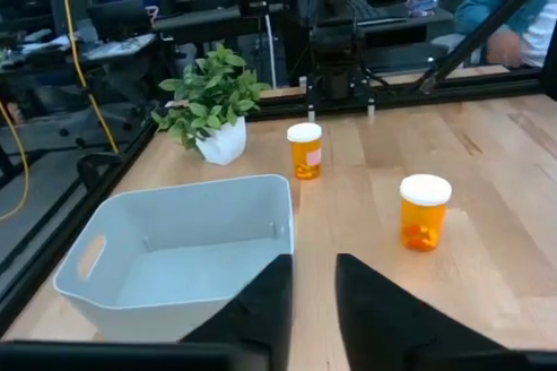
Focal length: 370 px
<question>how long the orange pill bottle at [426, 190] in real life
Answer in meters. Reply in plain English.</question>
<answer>About 0.074 m, I think.</answer>
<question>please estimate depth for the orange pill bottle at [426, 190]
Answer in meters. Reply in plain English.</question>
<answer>It's roughly 0.344 m from the lens.</answer>
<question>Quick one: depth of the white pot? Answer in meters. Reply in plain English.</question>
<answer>It's roughly 0.537 m from the lens.</answer>
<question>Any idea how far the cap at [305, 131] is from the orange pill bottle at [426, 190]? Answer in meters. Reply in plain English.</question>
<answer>The distance is about 0.188 m.</answer>
